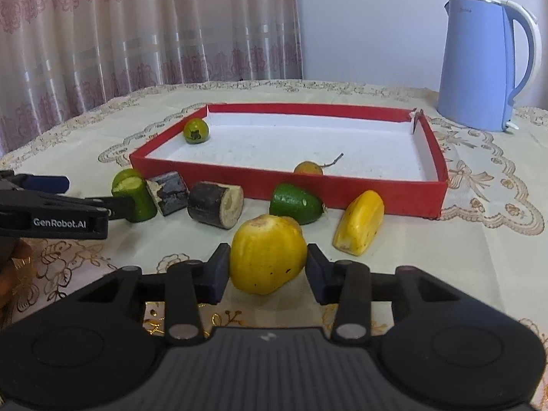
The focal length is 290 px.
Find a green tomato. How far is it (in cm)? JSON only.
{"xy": [196, 131], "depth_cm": 36.3}
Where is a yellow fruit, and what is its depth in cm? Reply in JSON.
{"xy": [266, 252], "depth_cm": 12.0}
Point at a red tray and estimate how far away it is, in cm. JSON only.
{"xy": [345, 189], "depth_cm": 21.6}
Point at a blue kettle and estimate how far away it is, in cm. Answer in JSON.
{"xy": [481, 63], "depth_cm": 33.5}
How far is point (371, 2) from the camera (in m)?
1.003
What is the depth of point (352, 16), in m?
1.094
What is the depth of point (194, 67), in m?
1.108
